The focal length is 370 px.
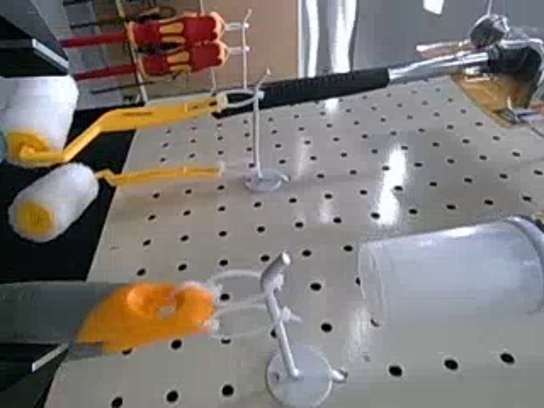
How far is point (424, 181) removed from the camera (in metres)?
0.33

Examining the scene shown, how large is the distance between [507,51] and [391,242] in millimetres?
215

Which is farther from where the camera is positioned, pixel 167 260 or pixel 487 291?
pixel 167 260

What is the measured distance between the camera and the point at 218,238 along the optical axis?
28.1 centimetres

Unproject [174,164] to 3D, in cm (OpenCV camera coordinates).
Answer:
(-9.9, -4.0, 36.6)

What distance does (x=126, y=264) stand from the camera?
0.863 ft

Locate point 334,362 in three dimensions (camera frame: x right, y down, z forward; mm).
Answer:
(33, 86, 201)

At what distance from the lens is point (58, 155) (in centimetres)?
23.1

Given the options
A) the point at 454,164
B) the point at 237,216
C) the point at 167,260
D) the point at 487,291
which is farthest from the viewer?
the point at 454,164

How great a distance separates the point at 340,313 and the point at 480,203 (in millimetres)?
157

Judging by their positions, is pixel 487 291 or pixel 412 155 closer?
pixel 487 291

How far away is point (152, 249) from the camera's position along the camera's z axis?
27.5cm

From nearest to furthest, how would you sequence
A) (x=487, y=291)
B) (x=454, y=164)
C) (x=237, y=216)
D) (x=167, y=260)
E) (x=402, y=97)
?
(x=487, y=291), (x=167, y=260), (x=237, y=216), (x=454, y=164), (x=402, y=97)

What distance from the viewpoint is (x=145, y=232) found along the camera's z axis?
11.42 inches

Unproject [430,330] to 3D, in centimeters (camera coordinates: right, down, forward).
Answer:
(8.9, 7.2, 21.5)

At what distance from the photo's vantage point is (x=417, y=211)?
296 mm

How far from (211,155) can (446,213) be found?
0.717 ft

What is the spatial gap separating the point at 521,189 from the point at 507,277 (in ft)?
0.73

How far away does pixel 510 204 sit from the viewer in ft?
0.98

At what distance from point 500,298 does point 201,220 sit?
0.22 meters

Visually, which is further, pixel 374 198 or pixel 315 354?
pixel 374 198

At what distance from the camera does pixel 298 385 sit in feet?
0.62

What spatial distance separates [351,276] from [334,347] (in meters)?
0.05
